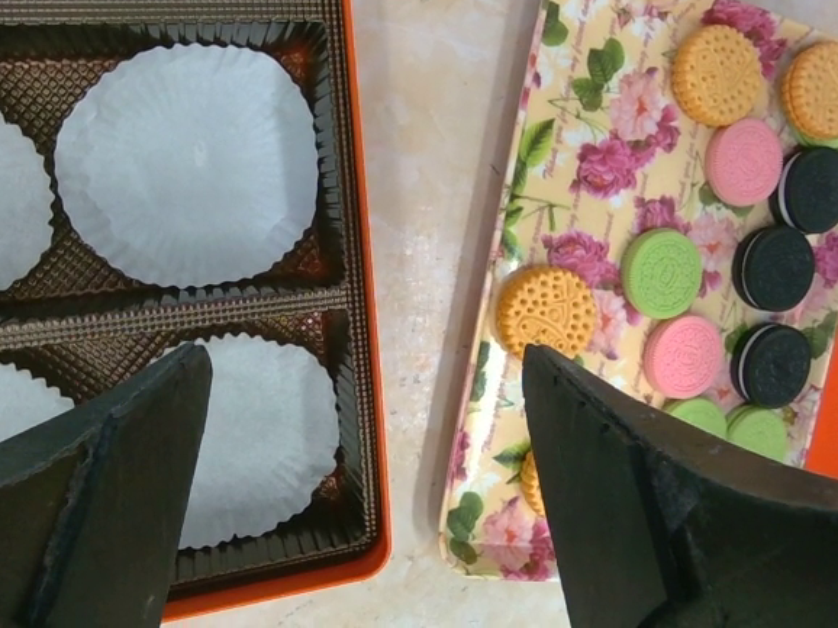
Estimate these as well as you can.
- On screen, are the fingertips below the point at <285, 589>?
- No
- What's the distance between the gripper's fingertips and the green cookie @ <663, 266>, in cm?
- 22.1 cm
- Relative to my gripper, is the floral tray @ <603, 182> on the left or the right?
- Right
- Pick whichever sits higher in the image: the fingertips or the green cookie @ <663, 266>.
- The green cookie @ <663, 266>
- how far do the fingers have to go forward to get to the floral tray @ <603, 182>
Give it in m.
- 0.153 m
